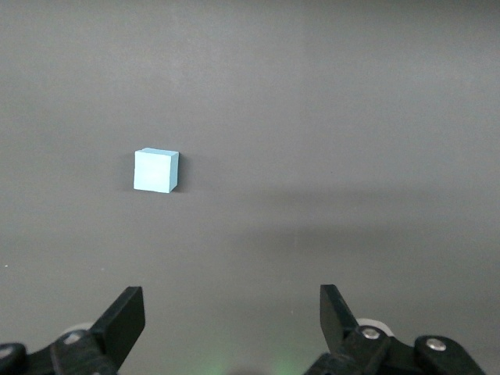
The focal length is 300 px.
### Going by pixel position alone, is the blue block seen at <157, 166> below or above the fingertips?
above

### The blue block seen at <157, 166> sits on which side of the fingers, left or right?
left

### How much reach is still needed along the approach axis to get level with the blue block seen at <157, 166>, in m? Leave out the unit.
0.331

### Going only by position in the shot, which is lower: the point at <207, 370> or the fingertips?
the point at <207, 370>

